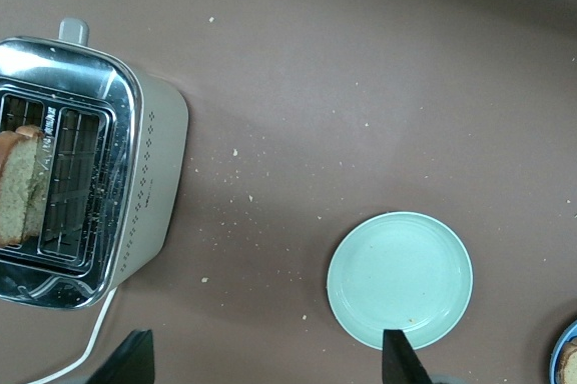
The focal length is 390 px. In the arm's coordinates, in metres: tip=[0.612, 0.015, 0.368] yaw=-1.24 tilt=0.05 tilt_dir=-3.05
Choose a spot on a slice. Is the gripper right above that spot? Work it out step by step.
Slice: pixel (2, 187)
Spot straight below the gripper: (289, 198)
Error right in the image ≈ -0.225 m
Error up in the image ≈ 0.050 m
Image right, in the arm's axes = (cos(yaw), sin(yaw)) = (cos(-1.24), sin(-1.24)) = (0.325, -0.946)
Image up, in the arm's axes = (-sin(yaw), cos(yaw)) = (0.946, 0.325)
Move = error right × image right + error up × image up = -0.225 × (0.325, -0.946) + 0.050 × (0.946, 0.325) = (-0.026, 0.229) m
Target = tip + move = (0.612, 0.015) + (-0.026, 0.229) = (0.586, 0.244) m
Length of the move = √((-0.026)² + 0.229²) = 0.230 m
Lined up (within 0.02 m)? 0.230 ≥ 0.02, so no
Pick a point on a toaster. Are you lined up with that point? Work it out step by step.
Toaster: pixel (113, 122)
Spot straight below the gripper: (289, 198)
Error right in the image ≈ -0.152 m
Error up in the image ≈ 0.102 m
Image right, in the arm's axes = (cos(yaw), sin(yaw)) = (cos(-1.24), sin(-1.24)) = (0.325, -0.946)
Image up, in the arm's axes = (-sin(yaw), cos(yaw)) = (0.946, 0.325)
Move = error right × image right + error up × image up = -0.152 × (0.325, -0.946) + 0.102 × (0.946, 0.325) = (0.047, 0.177) m
Target = tip + move = (0.612, 0.015) + (0.047, 0.177) = (0.659, 0.192) m
Length of the move = √(0.047² + 0.177²) = 0.183 m
Lined up (within 0.02 m)? 0.183 ≥ 0.02, so no
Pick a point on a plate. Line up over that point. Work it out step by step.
Plate: pixel (401, 272)
Spot straight below the gripper: (289, 198)
Error right in the image ≈ 0.153 m
Error up in the image ≈ -0.106 m
Image right, in the arm's axes = (cos(yaw), sin(yaw)) = (cos(-1.24), sin(-1.24)) = (0.325, -0.946)
Image up, in the arm's axes = (-sin(yaw), cos(yaw)) = (0.946, 0.325)
Move = error right × image right + error up × image up = 0.153 × (0.325, -0.946) + (-0.106) × (0.946, 0.325) = (-0.051, -0.179) m
Target = tip + move = (0.612, 0.015) + (-0.051, -0.179) = (0.561, -0.164) m
Length of the move = √((-0.051)² + (-0.179)²) = 0.186 m
Already lined up (within 0.02 m)? 0.186 ≥ 0.02, so no
